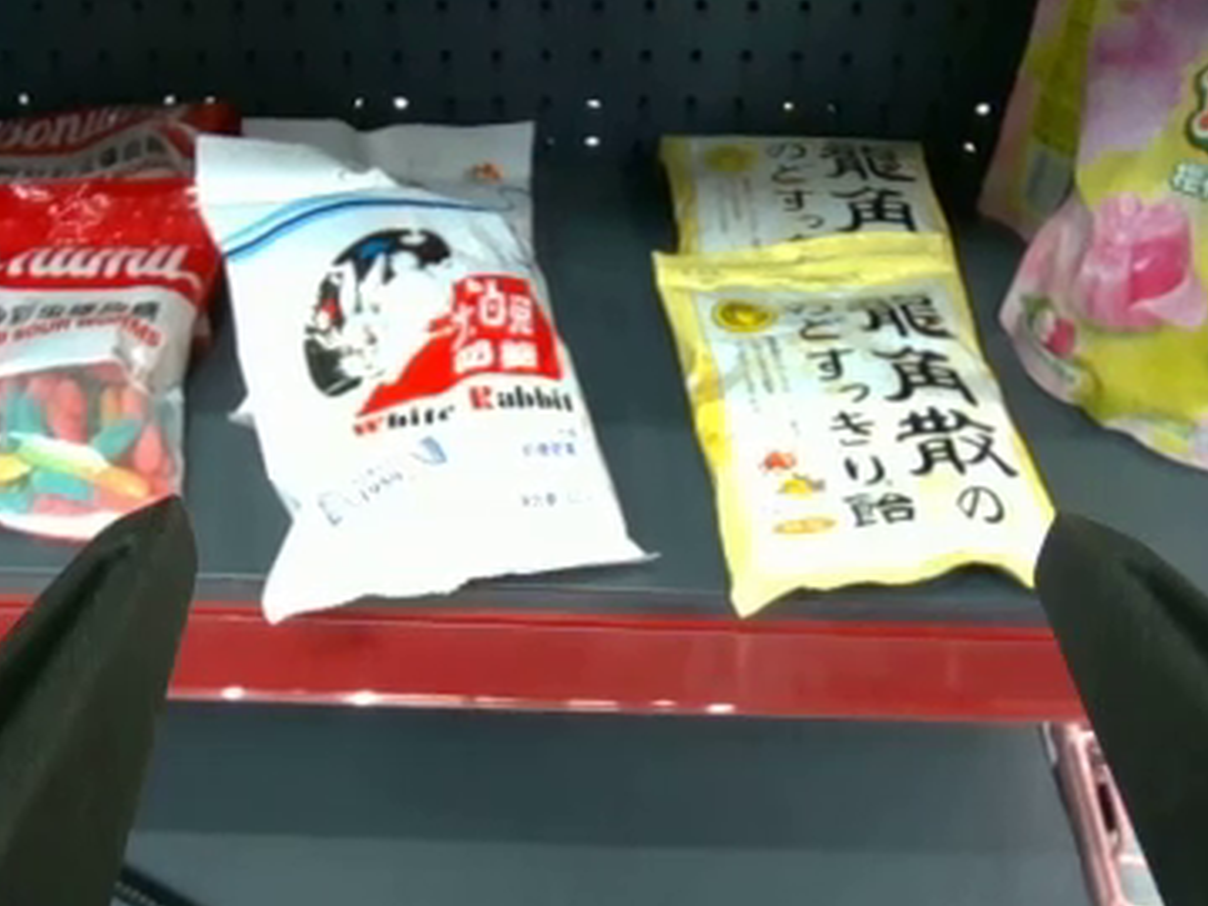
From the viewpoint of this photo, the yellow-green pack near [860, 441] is 35.7 cm away.
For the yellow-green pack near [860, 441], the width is 10.3 cm.
